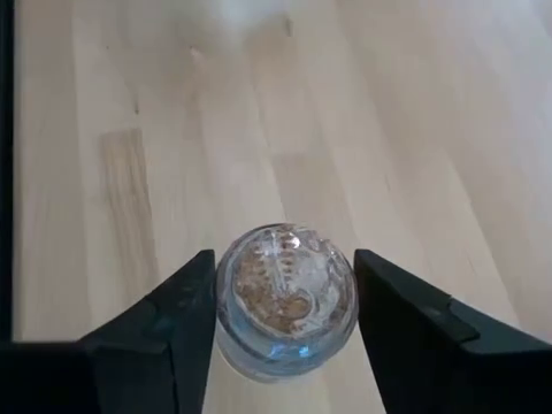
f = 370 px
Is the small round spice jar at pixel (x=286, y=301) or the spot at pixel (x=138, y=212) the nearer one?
small round spice jar at pixel (x=286, y=301)

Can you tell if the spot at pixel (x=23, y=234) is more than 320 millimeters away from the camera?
Nope

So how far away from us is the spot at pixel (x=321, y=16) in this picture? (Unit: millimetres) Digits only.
331

